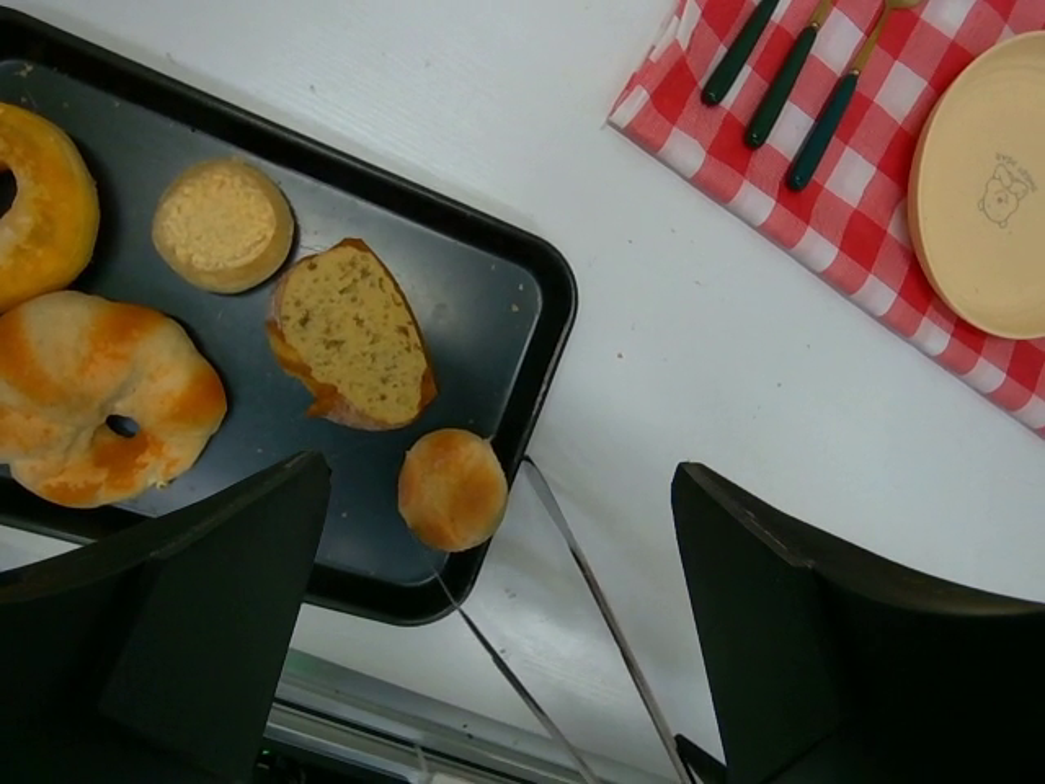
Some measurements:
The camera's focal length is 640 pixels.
Q1. I'm about to grab the small bun @ (x=451, y=477). How wide is it?
a: 6.0 cm b: 8.6 cm
A1. a

Q2. Next: the small bun @ (x=451, y=477) or the red-and-white checked cloth @ (x=843, y=227), which is closer to the camera?
a: the small bun b: the red-and-white checked cloth
A2. a

Q3. Between the bread @ (x=222, y=224) and the tray @ (x=492, y=293), which is further from where the shot was taken?
a: the bread b: the tray
A3. b

